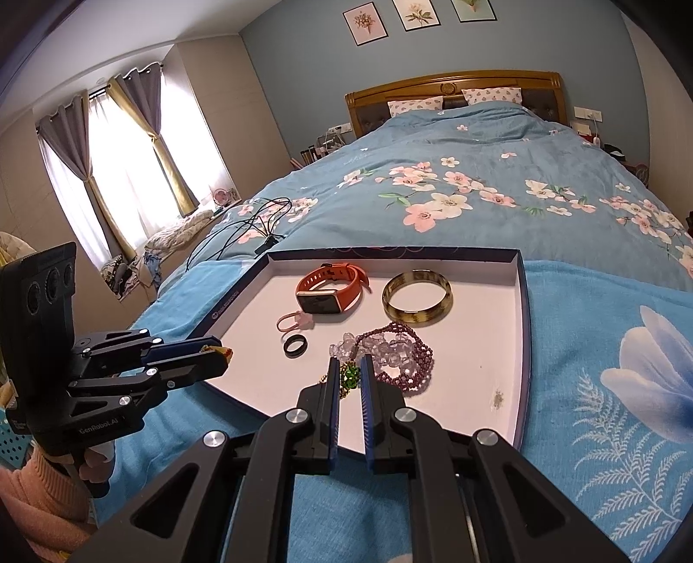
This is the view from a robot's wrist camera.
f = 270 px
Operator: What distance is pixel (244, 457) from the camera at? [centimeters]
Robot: 6.5 centimeters.
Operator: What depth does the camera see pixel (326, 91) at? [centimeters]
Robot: 191.1 centimeters.
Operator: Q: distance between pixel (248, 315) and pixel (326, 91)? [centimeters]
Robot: 253.7 centimeters.
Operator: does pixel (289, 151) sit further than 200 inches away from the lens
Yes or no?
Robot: No.
